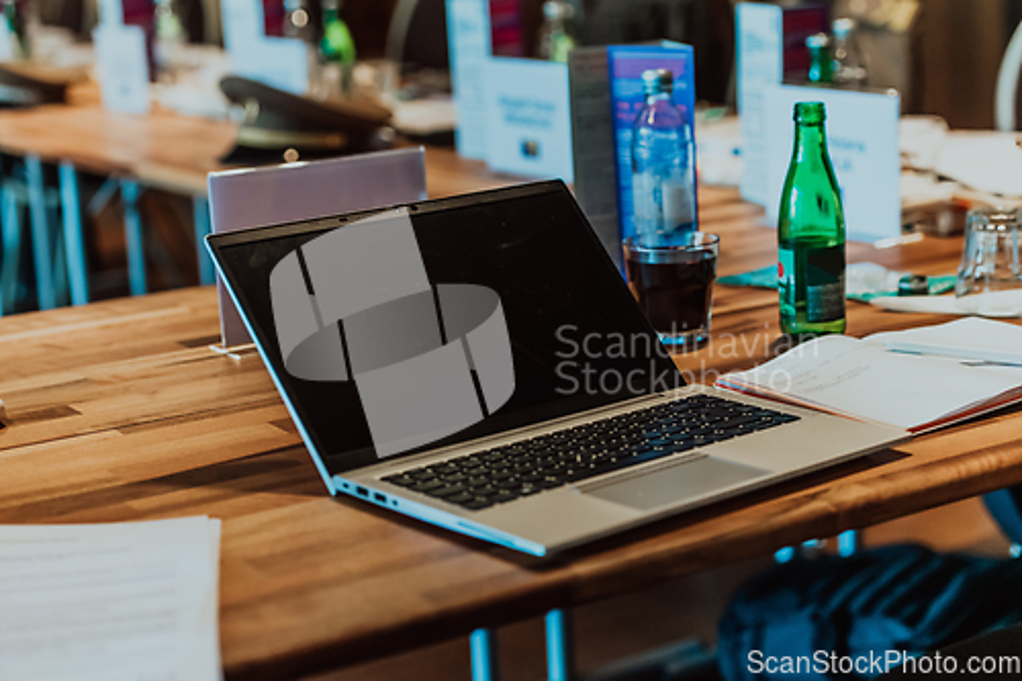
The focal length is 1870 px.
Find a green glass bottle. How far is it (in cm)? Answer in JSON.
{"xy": [810, 234], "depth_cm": 145.1}
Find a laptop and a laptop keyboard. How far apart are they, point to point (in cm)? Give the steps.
Laptop: at (501, 371), depth ≈ 123.5 cm
Laptop keyboard: at (587, 452), depth ≈ 115.3 cm
Offset across the image ≈ 7.2 cm
Depth offset = 123.5 - 115.3 = 8.2 cm
Total distance = √(offset across the image² + depth offset²) = √(7.2² + 8.2²) = 10.9 cm
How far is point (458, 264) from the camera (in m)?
1.275
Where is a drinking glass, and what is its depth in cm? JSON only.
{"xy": [675, 283], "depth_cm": 140.4}
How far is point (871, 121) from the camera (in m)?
1.731
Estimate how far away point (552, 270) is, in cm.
129.4
